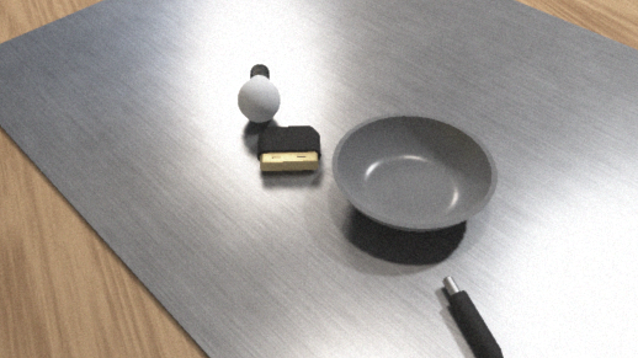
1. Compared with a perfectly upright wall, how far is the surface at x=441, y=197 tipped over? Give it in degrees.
About 90 degrees
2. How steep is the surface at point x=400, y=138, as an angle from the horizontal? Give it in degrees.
About 47 degrees
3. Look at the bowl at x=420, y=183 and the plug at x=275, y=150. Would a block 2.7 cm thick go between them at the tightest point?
No
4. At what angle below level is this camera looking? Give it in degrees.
About 46 degrees
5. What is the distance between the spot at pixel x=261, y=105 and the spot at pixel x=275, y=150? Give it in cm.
About 3.4 cm
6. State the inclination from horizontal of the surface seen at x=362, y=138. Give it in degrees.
About 58 degrees
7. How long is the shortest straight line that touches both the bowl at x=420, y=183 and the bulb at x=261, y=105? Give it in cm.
About 5.4 cm
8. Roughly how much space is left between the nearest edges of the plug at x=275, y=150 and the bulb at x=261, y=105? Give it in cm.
About 0.8 cm
